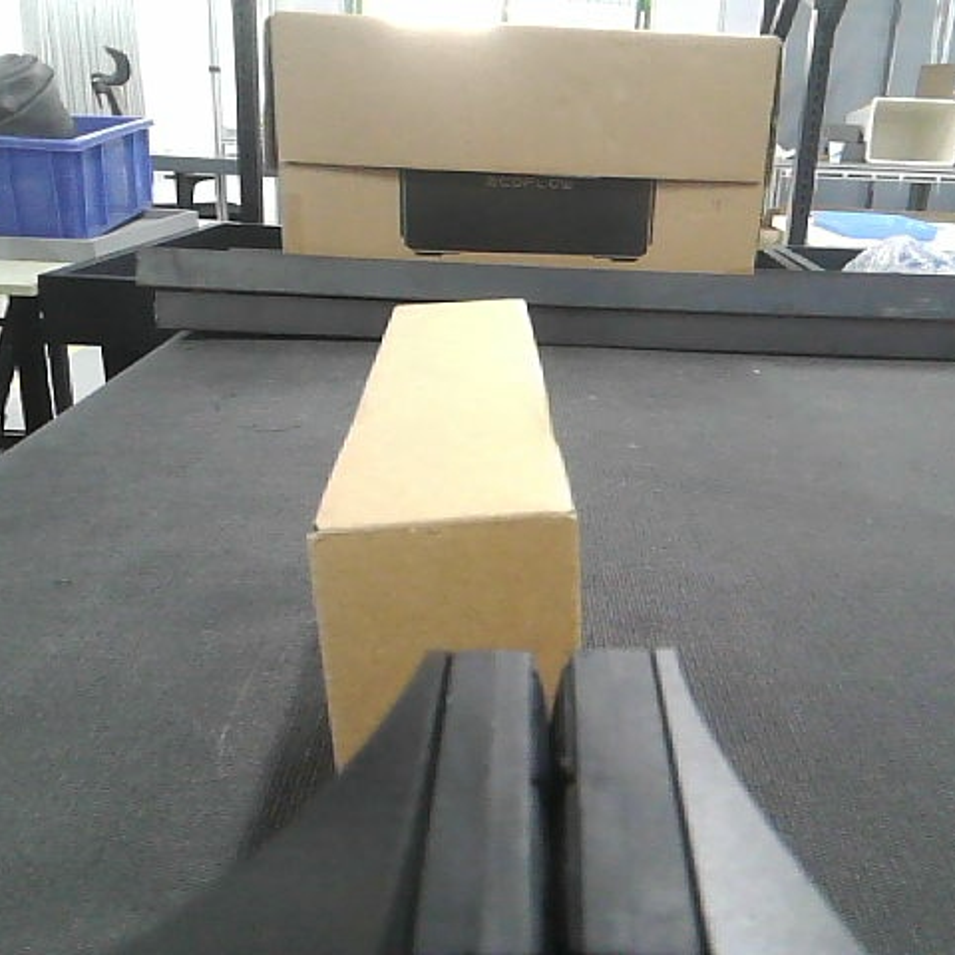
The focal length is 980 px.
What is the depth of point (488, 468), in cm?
24.8
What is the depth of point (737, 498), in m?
0.619
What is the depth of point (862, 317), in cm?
96.4
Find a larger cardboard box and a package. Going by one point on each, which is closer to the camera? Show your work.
Larger cardboard box: at (526, 142), depth ≈ 93.1 cm
Package: at (446, 498), depth ≈ 23.9 cm
Depths: 23.9 < 93.1
Answer: package
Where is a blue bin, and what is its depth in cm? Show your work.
Pixel: (38, 172)
Opposite edges: (35, 138), (35, 237)
Span in the image = 237 - 138 = 99 px
True span ≈ 15.2 cm
Depth = focal length · true span / span in the image = 980 · 15.2 / 99 = 150.5 cm
